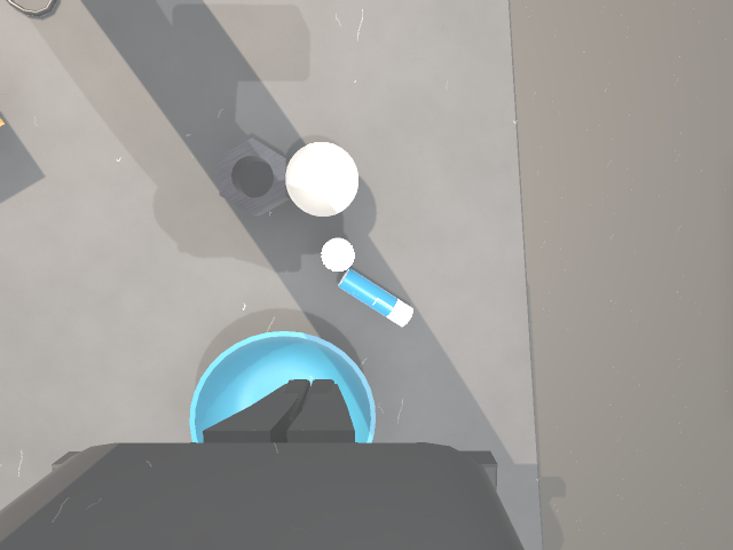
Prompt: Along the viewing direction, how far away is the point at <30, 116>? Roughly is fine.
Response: Maybe 246 mm.

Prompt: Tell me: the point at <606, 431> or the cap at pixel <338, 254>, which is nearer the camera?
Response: Pretty sure it's the cap at pixel <338, 254>.

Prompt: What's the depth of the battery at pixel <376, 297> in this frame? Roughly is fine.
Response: Somewhere near 260 mm.

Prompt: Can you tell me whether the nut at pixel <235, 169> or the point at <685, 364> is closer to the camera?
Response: The nut at pixel <235, 169>, it seems.

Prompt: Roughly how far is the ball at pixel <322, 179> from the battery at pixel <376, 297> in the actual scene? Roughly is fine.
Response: ~82 mm

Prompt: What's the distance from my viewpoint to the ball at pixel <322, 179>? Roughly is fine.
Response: Close to 221 mm.

